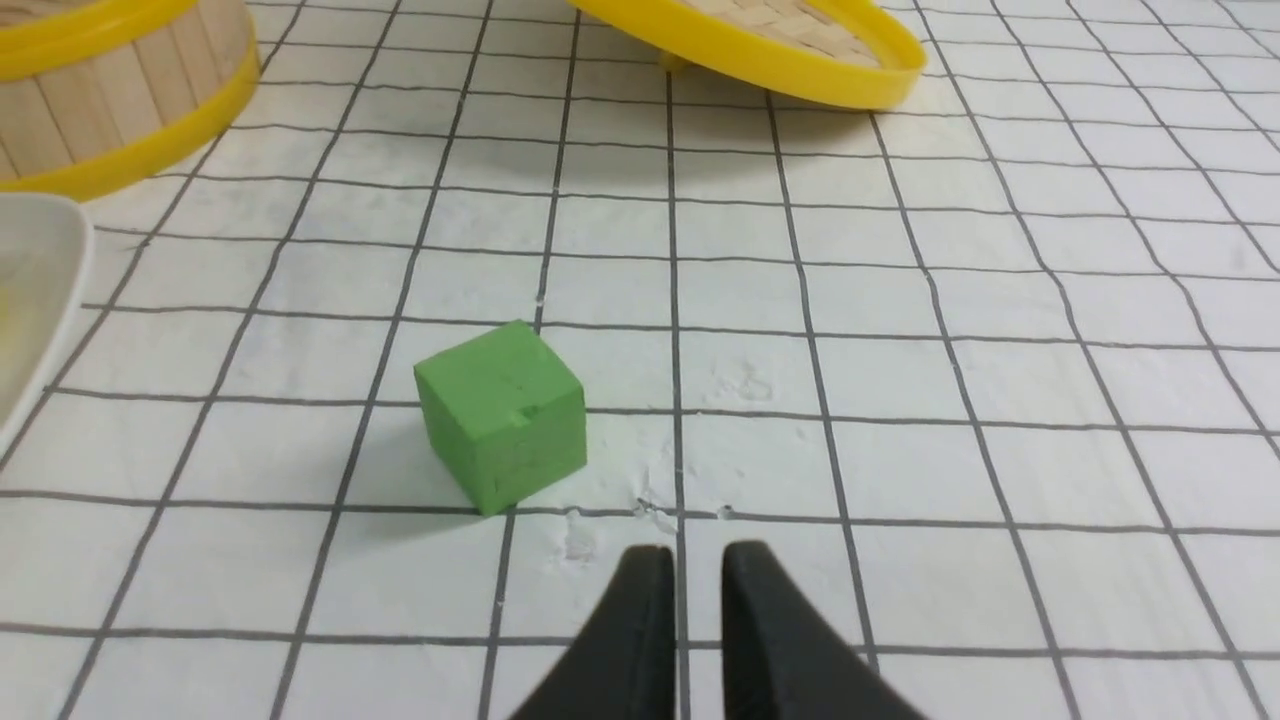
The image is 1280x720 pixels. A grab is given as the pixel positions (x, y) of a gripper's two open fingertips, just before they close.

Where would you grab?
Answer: [[415, 488], [586, 401]]

